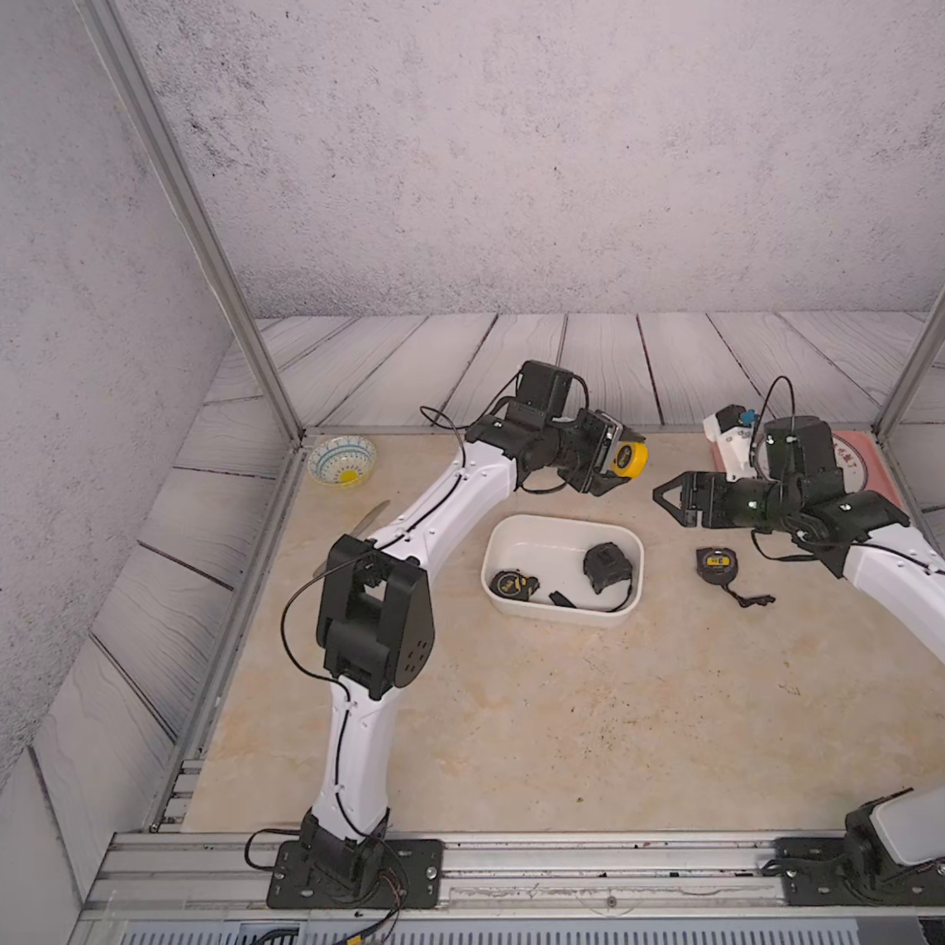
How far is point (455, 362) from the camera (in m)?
1.163
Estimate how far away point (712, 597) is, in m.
0.993
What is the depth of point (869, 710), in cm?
88.7
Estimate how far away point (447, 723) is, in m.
0.873
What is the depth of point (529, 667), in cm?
92.7
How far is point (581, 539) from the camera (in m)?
1.015
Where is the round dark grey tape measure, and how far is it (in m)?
(718, 566), 0.993 m
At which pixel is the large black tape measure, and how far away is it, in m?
(603, 565), 0.994 m
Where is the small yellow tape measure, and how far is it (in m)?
(630, 460), 0.863 m
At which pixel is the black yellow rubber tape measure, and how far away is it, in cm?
(513, 584), 97.6 cm
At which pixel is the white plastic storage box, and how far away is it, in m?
(552, 550), 1.055 m
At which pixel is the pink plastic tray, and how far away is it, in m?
(876, 480), 1.142 m
